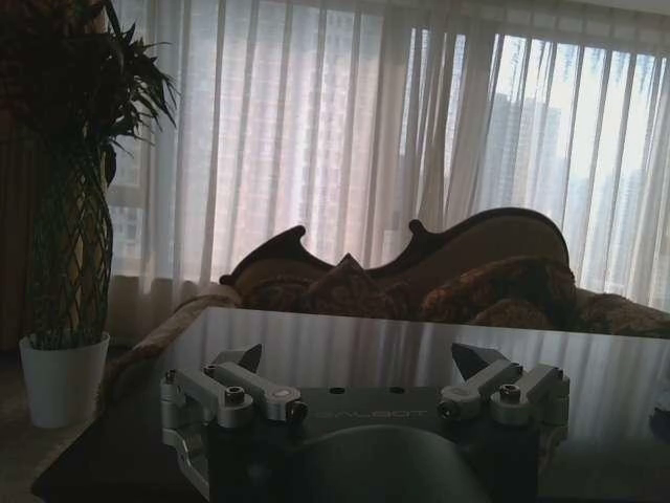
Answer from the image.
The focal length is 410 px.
Distance between the spot at pixel (184, 237) and the tabletop located at (420, 342) please
(Unit: feet) Just the number. 6.9
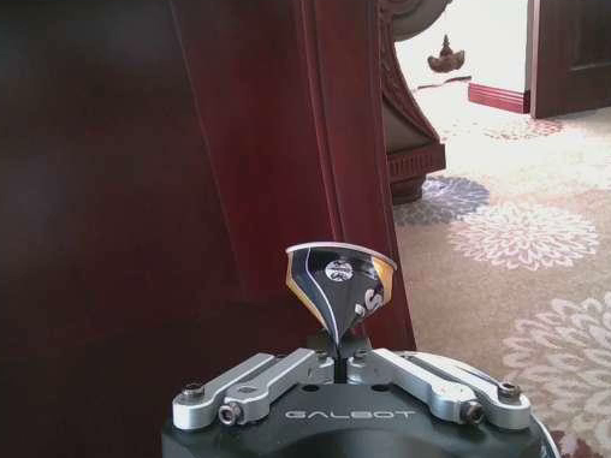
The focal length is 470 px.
Distance between the spot at pixel (134, 369) and the spot at pixel (24, 227) please
(Unit: feet) Just the number. 0.9
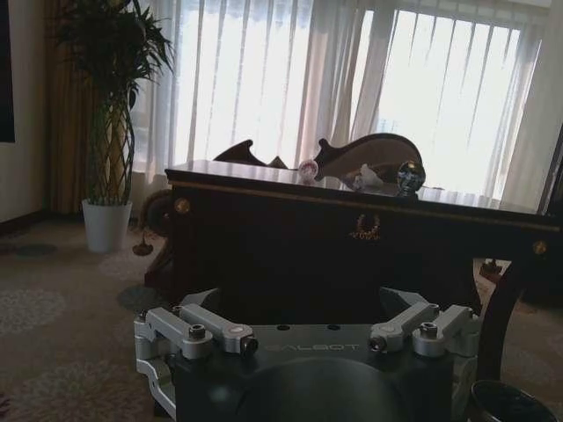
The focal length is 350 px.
Distance between the bottle located at (308, 170) and the spot at pixel (120, 137) please
(Unit: feet) Just the number. 6.5
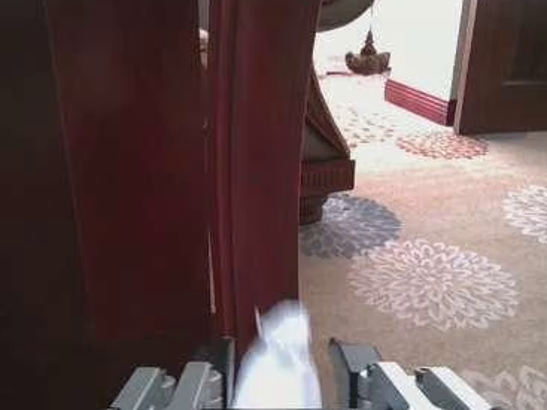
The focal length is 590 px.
Distance between the carved table leg located at (272, 87) and the spot at pixel (48, 123) please
(Unit: feet) Just the number. 1.4
